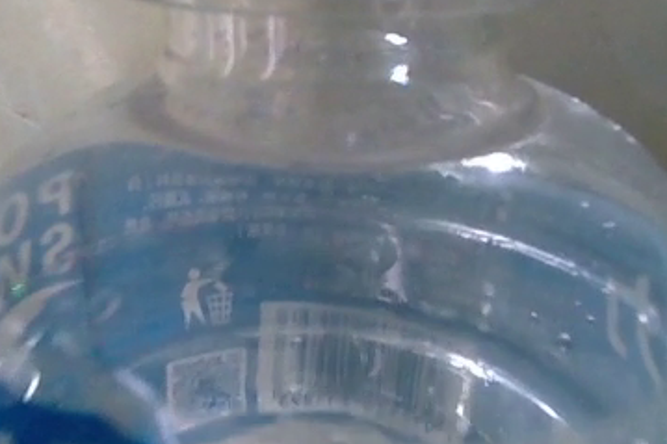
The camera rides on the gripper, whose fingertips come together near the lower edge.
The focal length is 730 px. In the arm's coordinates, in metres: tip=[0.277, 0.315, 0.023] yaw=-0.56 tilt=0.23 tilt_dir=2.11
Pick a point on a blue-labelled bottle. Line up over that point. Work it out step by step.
Blue-labelled bottle: at (335, 314)
Going straight down, the gripper lands at: (308, 368)
Error right in the image ≈ 0.006 m
Error up in the image ≈ 0.024 m
Image right, in the arm's axes = (cos(yaw), sin(yaw)) = (cos(-0.56), sin(-0.56)) = (0.847, -0.531)
Image up, in the arm's axes = (-sin(yaw), cos(yaw)) = (0.531, 0.847)
Move = error right · image right + error up · image up = 0.006 · (0.847, -0.531) + 0.024 · (0.531, 0.847) = (0.018, 0.017) m
Goal = tip + move = (0.277, 0.315) + (0.018, 0.017) = (0.295, 0.332) m
Length of the move = √(0.018² + 0.017²) = 0.025 m
Lined up already (within 0.02 m)? 0.025 ≥ 0.02, so no
